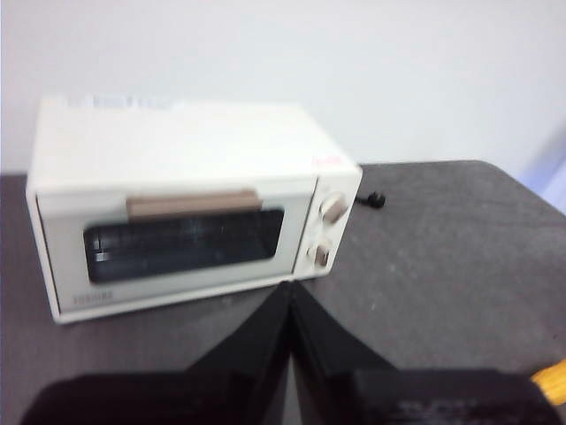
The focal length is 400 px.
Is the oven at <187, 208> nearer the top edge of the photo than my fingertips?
Yes.

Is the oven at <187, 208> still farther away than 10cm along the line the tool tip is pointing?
Yes.

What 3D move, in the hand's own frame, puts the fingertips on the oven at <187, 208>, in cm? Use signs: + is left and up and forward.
[+10.4, -6.5, +27.2]

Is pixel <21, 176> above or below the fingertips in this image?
Above.

